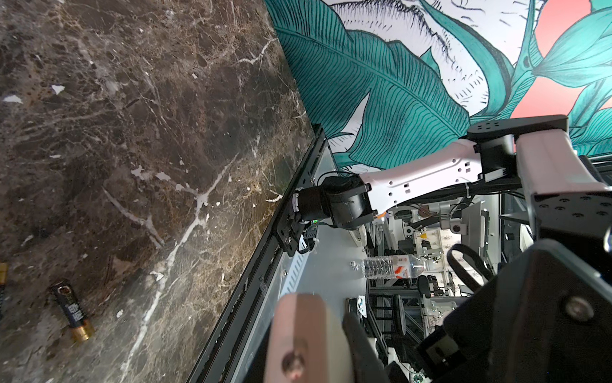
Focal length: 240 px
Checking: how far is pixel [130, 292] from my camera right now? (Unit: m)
0.219m
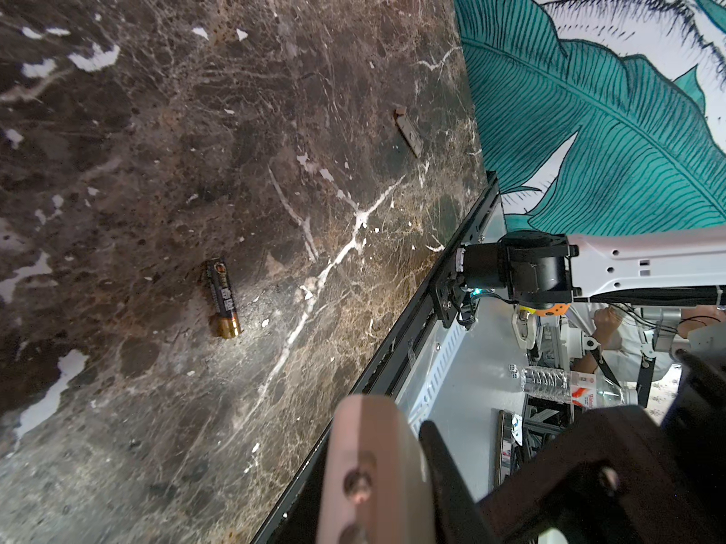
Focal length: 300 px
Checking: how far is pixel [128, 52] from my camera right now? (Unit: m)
0.151m
